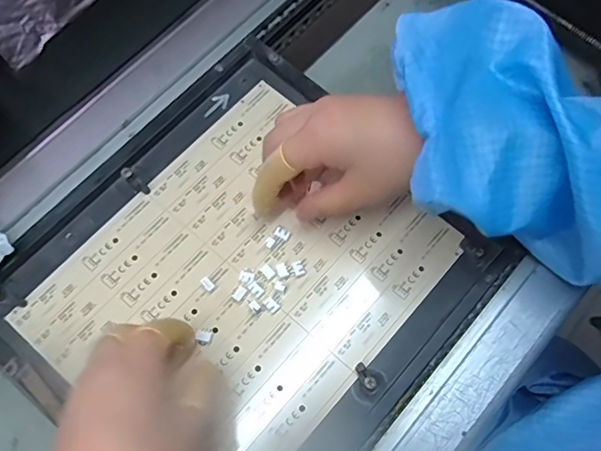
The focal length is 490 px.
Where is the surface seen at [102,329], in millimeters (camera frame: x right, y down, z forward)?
(-136, 74, 341)

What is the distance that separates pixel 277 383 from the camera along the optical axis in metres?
0.324

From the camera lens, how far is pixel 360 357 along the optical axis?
32.9 centimetres

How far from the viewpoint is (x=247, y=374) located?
0.327 meters

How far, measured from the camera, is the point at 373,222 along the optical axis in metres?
0.371

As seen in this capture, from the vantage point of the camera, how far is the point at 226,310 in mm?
345

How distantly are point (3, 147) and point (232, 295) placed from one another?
0.687 feet

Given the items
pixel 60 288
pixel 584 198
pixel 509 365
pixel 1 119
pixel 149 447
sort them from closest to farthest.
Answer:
pixel 149 447, pixel 584 198, pixel 509 365, pixel 60 288, pixel 1 119

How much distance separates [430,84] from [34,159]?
1.004ft

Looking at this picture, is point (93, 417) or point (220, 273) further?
point (220, 273)

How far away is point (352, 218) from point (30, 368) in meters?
0.244

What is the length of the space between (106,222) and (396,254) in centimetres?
21.6

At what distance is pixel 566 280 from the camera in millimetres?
327

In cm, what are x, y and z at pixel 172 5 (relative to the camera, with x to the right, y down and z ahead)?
(-10.7, -18.2, 45.4)

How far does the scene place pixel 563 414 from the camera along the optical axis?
0.313m

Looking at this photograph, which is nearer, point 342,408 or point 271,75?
point 342,408

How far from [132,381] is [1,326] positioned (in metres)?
0.157

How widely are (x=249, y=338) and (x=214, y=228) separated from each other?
87 millimetres

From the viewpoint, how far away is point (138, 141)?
39.7 centimetres

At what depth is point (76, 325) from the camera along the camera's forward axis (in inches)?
13.55

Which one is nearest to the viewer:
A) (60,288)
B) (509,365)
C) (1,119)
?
(509,365)

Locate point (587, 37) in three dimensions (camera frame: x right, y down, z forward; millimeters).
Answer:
(294, -188, 517)

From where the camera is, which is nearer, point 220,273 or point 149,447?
point 149,447
